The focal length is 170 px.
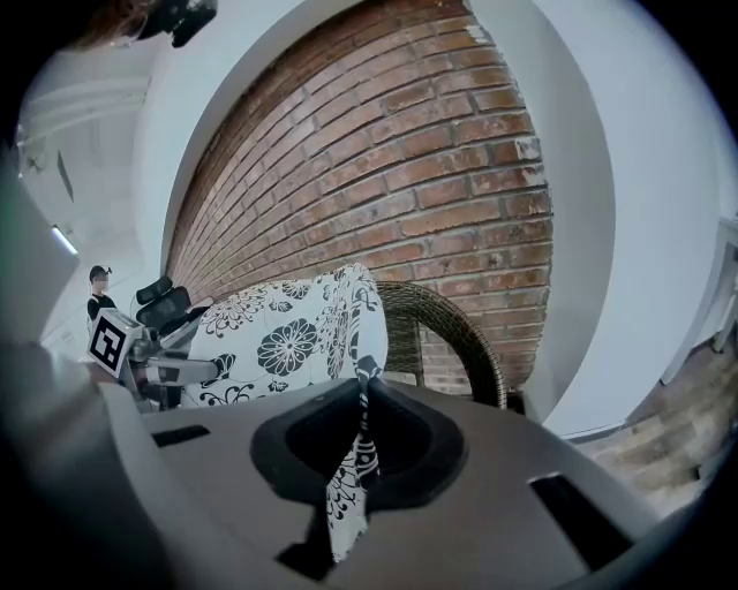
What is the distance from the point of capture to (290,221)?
18.22 inches

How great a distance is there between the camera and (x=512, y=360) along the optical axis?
43.6 cm

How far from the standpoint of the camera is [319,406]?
0.070 meters

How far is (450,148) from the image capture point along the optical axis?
0.252 metres

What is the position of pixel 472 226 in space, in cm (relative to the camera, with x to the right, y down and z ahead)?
(21.1, -13.7, 31.5)

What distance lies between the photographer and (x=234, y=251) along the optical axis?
636mm

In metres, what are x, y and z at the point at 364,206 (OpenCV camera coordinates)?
(-0.011, -0.197, 0.372)

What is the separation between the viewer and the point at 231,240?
60.6cm

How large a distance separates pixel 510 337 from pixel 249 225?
904 millimetres

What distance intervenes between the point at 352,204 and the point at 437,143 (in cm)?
22.1

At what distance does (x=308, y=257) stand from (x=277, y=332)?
0.333 meters

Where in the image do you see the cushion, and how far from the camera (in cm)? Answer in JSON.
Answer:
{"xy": [284, 335], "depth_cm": 22.2}

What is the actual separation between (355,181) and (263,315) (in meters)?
0.328

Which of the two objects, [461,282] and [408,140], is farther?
[461,282]

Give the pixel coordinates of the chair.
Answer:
(456, 335)

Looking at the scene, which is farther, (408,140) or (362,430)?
(408,140)

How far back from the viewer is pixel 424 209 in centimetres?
33.3

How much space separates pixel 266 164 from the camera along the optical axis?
0.381 m

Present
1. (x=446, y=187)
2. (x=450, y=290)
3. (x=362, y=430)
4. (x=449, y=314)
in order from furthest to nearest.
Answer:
1. (x=450, y=290)
2. (x=446, y=187)
3. (x=449, y=314)
4. (x=362, y=430)
